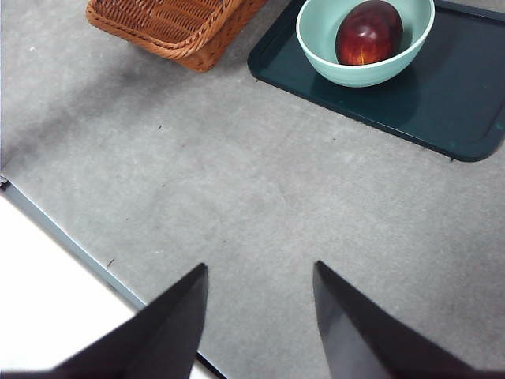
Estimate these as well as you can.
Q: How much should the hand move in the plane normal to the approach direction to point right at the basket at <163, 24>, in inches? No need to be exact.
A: The alignment correction needed for the basket at <163, 24> in the gripper's own frame is 5 inches left and 4 inches up.
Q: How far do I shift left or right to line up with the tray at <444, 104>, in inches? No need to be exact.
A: It comes to 7 inches right.
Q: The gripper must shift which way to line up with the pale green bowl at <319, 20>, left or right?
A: Pretty sure it's right.
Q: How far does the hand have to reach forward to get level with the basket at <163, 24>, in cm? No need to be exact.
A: Approx. 41 centimeters.
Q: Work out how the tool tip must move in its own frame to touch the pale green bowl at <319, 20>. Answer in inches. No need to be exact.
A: Move the gripper 2 inches right, 4 inches up and 12 inches forward.
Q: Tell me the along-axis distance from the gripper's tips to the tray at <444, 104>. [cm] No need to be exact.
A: The tray at <444, 104>: 23 centimeters.
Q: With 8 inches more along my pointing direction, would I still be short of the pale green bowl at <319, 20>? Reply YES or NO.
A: YES.
